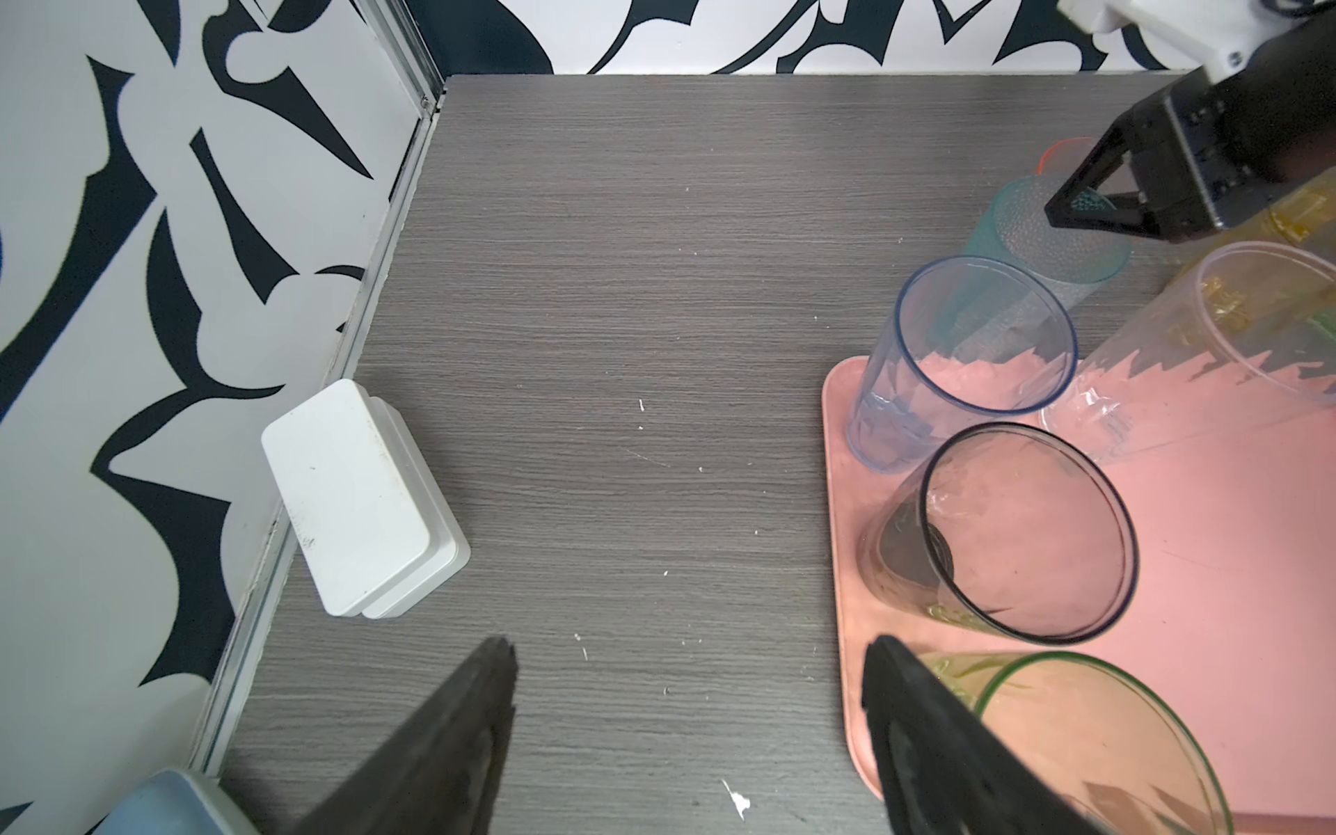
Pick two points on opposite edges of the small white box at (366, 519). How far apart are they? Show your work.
Actual span ≈ 14.8 cm
Opposite edges: (305, 401), (411, 605)
Span in pixels = sqrt((411 - 305)^2 + (605 - 401)^2) = 230 px
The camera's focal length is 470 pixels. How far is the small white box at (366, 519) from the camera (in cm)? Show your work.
Depth = focal length * actual span / span in pixels = 470 * 14.8 / 230 = 30.2 cm
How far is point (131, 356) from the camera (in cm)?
29.8
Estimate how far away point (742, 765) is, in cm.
28.1
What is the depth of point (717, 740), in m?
0.286
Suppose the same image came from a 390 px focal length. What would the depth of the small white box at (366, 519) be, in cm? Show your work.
Depth = focal length * actual span / span in pixels = 390 * 14.8 / 230 = 25.1 cm
